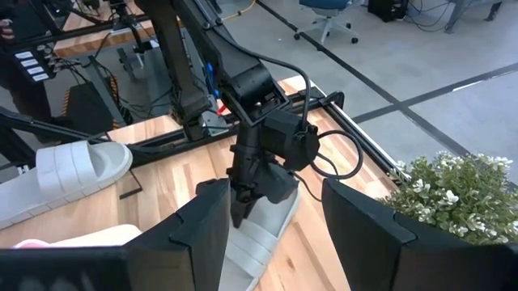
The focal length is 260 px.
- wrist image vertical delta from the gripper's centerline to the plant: Down 123 mm
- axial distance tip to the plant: 193 mm
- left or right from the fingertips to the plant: Right
